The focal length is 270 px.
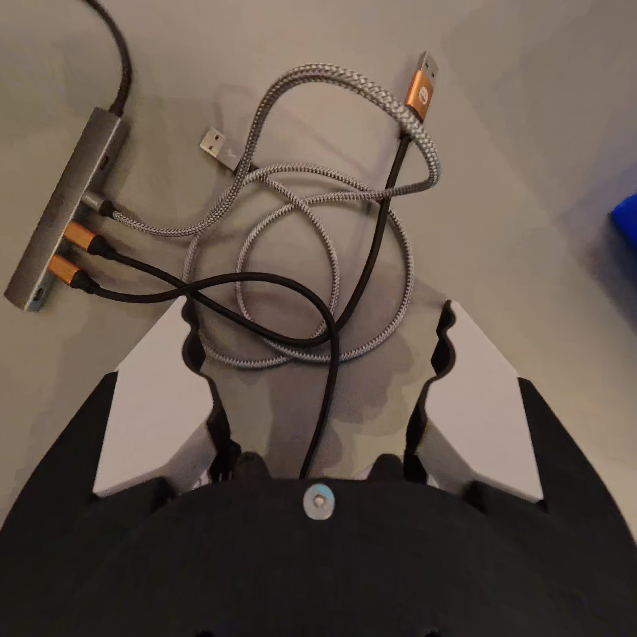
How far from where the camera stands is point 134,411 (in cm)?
7.0

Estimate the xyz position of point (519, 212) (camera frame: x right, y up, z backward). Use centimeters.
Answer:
(10.7, 5.6, -14.2)

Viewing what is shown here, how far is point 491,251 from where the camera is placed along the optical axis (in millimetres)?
144

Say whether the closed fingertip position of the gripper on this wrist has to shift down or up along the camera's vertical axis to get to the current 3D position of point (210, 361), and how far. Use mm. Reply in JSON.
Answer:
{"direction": "down", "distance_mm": 41}

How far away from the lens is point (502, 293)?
144 millimetres

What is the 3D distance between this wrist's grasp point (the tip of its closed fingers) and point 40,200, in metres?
0.18

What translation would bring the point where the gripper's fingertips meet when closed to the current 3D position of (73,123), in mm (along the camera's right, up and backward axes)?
(-146, 101, -7)

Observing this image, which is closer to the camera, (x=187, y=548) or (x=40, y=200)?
(x=187, y=548)

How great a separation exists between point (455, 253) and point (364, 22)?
135mm

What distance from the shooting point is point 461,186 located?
144 mm

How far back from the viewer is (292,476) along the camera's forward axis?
15.4 centimetres

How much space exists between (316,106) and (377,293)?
110 millimetres

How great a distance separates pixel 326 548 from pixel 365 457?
118 mm

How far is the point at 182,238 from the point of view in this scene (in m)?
0.16

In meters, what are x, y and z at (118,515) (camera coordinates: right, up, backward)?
(-0.038, -0.037, -0.051)

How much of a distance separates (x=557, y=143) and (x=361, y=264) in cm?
11.9

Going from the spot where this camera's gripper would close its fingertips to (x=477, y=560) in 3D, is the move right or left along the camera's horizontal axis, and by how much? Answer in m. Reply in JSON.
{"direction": "right", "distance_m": 0.025}

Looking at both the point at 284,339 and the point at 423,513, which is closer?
the point at 423,513

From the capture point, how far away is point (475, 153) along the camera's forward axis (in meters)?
0.14

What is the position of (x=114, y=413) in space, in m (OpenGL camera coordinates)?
(-0.053, -0.025, -0.069)

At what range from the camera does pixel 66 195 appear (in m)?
0.15

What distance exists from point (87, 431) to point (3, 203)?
0.642ft

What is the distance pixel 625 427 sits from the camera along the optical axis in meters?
0.14

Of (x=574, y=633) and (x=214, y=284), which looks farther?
(x=214, y=284)

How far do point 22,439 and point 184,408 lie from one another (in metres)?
0.18
